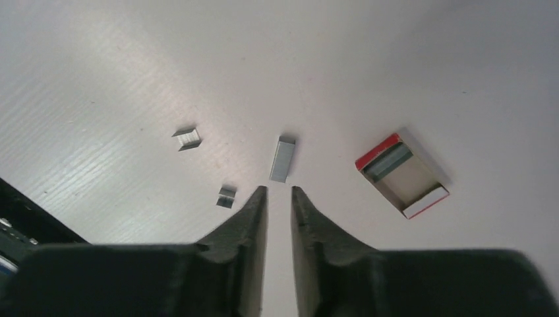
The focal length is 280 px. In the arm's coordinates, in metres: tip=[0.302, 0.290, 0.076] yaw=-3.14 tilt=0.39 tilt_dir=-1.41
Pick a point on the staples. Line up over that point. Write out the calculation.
Staples: at (283, 158)
Spot straight below the gripper: (284, 136)
Error right in the picture ≈ -0.001 m
Error up in the picture ≈ -0.018 m
Picture right, in the arm's axes = (cos(yaw), sin(yaw)) = (cos(-3.14), sin(-3.14)) = (-1.000, -0.002)
Picture up, in the arm's axes = (-sin(yaw), cos(yaw)) = (0.002, -1.000)
Move = error right × picture right + error up × picture up = -0.001 × (-1.000, -0.002) + (-0.018) × (0.002, -1.000) = (0.001, 0.018) m
Target = tip + move = (0.302, 0.290) + (0.001, 0.018) = (0.303, 0.308) m
Length of the move = √(0.001² + 0.018²) = 0.018 m
Already lined up (within 0.02 m)? 0.018 < 0.02, so yes
